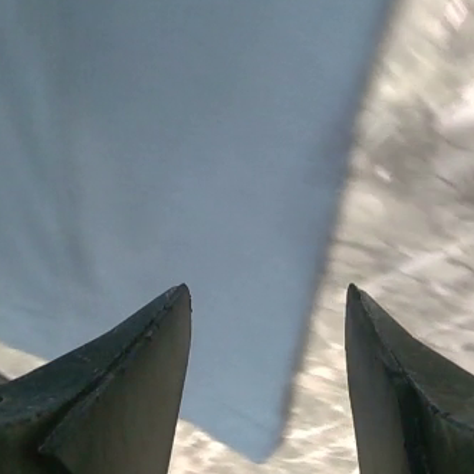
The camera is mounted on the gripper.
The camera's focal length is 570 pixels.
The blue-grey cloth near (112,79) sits 4.5 in from the gripper's fingertips.
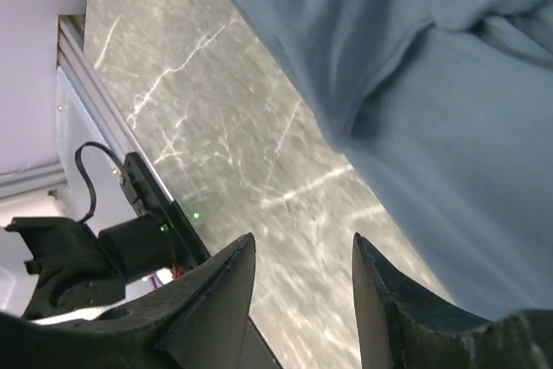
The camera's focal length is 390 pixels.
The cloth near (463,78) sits 4.0 in from the gripper's fingertips.
